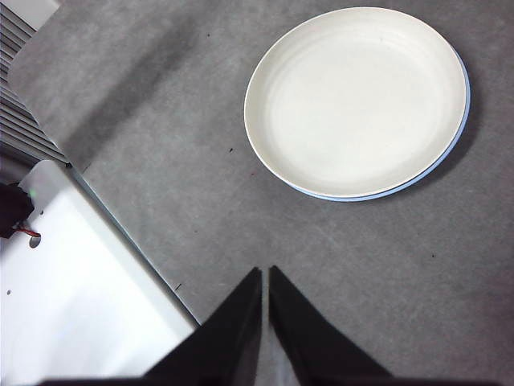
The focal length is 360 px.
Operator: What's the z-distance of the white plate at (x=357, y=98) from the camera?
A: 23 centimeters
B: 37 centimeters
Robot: B
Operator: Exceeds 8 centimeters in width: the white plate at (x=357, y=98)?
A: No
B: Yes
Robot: B
